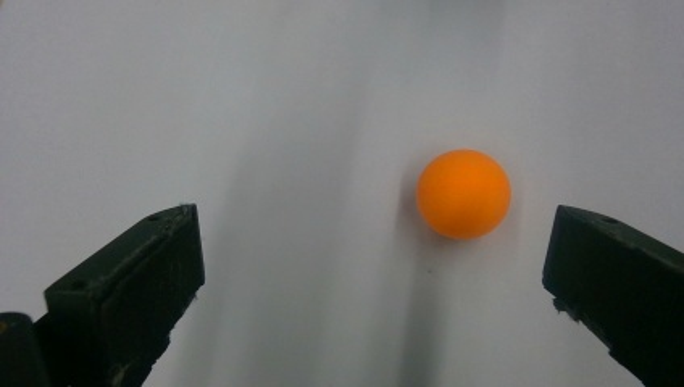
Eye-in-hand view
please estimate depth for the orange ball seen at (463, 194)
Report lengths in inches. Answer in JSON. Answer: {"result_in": 5.7}
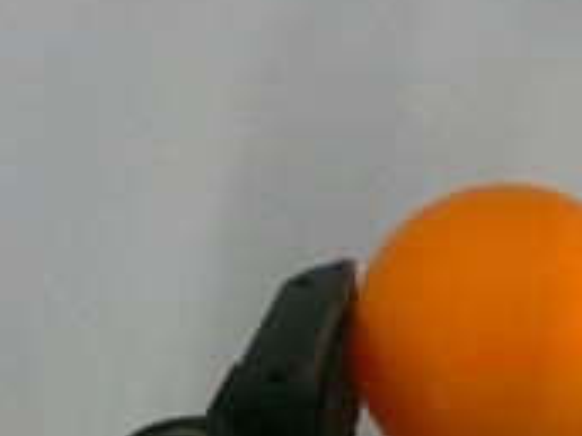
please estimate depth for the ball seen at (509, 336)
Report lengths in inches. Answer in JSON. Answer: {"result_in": 2.8}
